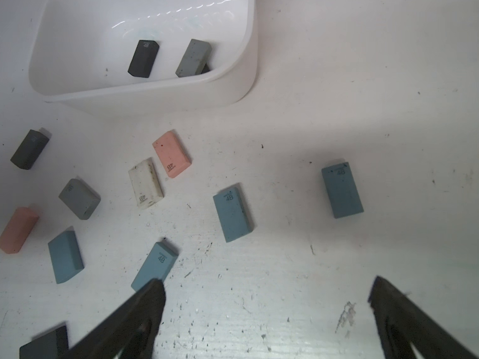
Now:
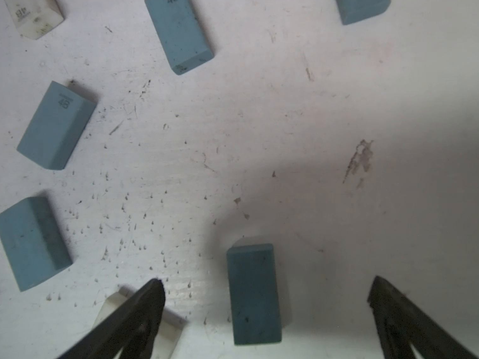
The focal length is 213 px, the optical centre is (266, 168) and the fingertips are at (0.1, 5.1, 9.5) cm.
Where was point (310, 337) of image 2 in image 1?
out of view
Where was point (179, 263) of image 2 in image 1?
out of view
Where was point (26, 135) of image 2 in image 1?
[137, 277]
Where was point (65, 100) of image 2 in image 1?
[162, 257]
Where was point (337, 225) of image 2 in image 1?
out of view
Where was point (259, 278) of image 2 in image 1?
out of view
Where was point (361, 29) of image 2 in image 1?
[346, 222]
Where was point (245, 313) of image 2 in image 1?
out of view
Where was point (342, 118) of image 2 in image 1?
[334, 284]
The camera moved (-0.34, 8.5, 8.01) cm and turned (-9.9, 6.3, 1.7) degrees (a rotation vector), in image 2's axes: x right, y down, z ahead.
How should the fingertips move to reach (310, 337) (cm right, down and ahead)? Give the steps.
In image 1: out of view, so can't triangulate
Depth by eye ≈ 11.5 cm
Right of the camera ≈ 2.4 cm
Down from the camera ≈ 8.5 cm
Offset = (right, down, depth) - fingertips = (2.4, 8.5, 11.5) - (0.1, 5.1, 9.5) = (2.3, 3.4, 2.0) cm
Between the fingers? no
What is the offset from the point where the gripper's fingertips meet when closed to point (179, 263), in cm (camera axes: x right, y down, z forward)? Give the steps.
In image 1: out of view, so can't triangulate
Depth by eye ≈ 12.3 cm
Right of the camera ≈ -5.0 cm
Down from the camera ≈ 5.2 cm
Offset = (right, down, depth) - fingertips = (-5.0, 5.2, 12.3) - (0.1, 5.1, 9.5) = (-5.1, 0.1, 2.8) cm
Between the fingers? no
